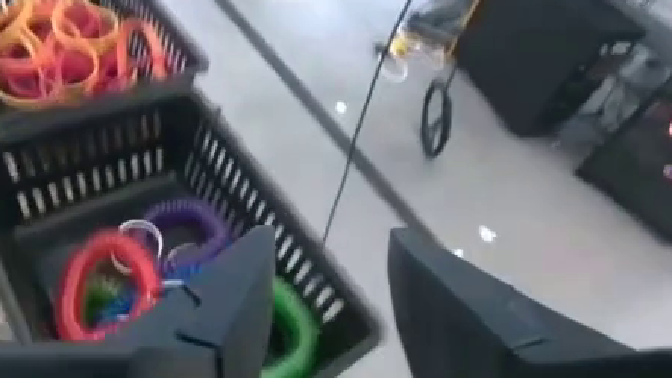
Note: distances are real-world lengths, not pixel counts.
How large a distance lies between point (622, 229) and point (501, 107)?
0.699 meters

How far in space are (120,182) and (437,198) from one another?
1664mm

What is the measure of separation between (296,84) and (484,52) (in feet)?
2.946

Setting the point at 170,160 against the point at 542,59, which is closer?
the point at 170,160

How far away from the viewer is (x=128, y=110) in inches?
8.97

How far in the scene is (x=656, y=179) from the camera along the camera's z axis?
2081mm

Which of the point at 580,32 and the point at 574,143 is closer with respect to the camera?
the point at 580,32

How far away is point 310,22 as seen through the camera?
2.369m

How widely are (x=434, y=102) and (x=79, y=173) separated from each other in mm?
1937

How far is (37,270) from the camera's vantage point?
0.220m

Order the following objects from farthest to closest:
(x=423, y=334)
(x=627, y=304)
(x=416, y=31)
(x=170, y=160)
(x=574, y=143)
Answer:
(x=416, y=31) > (x=574, y=143) > (x=627, y=304) > (x=170, y=160) > (x=423, y=334)

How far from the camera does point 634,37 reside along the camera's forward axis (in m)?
1.941

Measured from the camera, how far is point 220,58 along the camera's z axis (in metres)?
1.961

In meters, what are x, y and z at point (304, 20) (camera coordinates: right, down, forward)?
(-0.160, -0.825, 2.361)

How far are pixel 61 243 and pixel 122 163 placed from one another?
0.160 feet

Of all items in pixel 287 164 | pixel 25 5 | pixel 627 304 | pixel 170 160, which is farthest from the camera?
pixel 627 304

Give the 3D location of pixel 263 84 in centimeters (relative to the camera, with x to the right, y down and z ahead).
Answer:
(-29.6, -42.1, 194.1)

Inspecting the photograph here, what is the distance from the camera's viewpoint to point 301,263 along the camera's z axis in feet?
0.687

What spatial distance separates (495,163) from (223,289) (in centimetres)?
213.5

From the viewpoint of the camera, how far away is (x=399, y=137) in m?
2.004

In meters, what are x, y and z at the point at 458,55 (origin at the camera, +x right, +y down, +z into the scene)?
(0.589, -0.649, 2.406)

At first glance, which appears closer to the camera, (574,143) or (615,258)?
(615,258)

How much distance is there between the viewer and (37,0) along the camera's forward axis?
0.294 m
